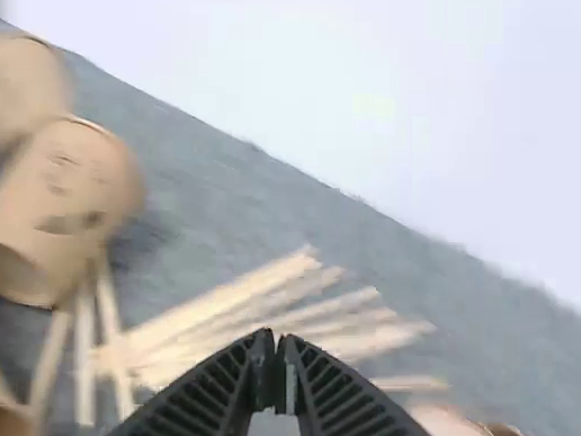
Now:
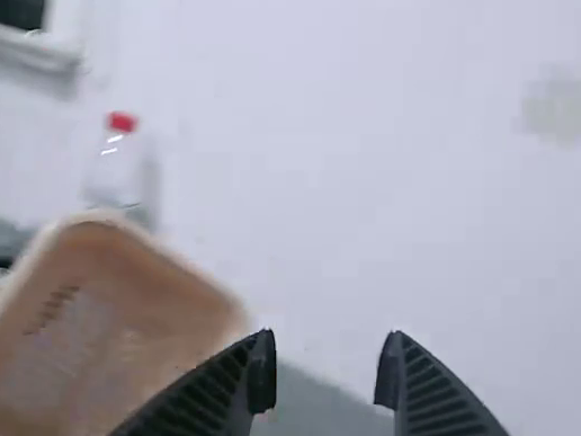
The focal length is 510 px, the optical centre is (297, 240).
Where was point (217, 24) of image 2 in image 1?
out of view
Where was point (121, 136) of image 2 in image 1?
out of view
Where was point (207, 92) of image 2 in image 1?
out of view
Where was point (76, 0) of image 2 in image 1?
out of view
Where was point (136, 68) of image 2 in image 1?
out of view
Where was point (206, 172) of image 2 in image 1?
out of view
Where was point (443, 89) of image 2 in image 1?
out of view
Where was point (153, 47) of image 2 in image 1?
out of view
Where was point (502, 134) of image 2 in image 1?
out of view
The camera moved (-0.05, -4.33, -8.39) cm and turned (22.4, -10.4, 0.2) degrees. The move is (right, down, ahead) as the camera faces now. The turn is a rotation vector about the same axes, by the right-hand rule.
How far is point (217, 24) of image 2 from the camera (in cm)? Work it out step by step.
In image 1: out of view, so can't triangulate
Depth by eye ≈ 57.7 cm
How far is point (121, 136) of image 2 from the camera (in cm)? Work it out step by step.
In image 1: out of view, so can't triangulate
Depth by eye ≈ 64.8 cm
